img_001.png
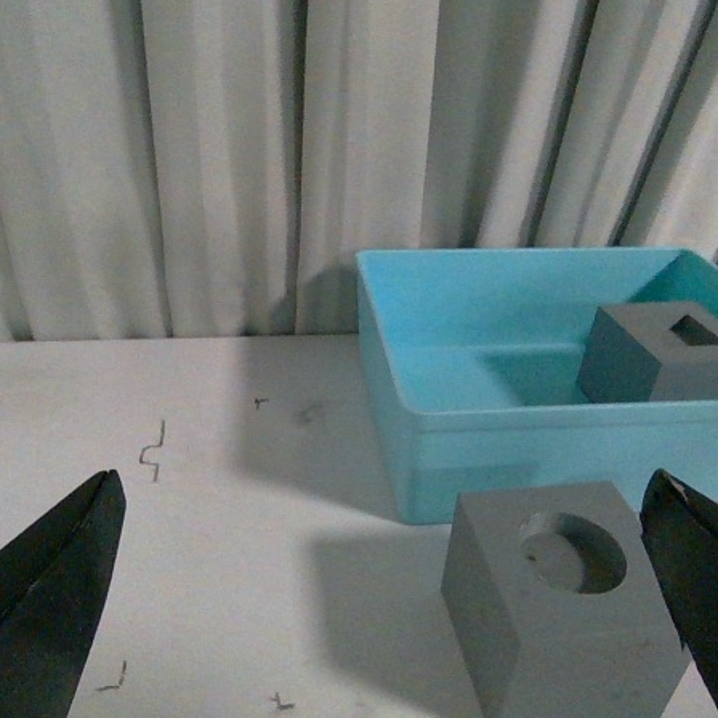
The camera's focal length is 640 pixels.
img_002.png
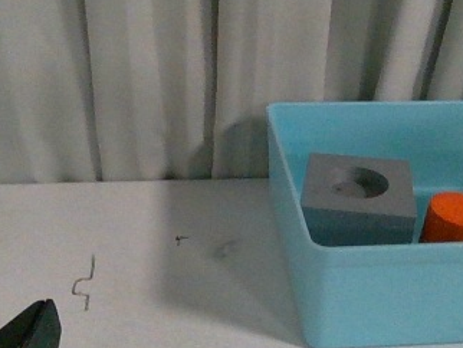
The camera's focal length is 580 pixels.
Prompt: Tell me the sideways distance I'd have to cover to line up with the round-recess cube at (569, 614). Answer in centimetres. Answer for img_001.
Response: 10 centimeters to the right.

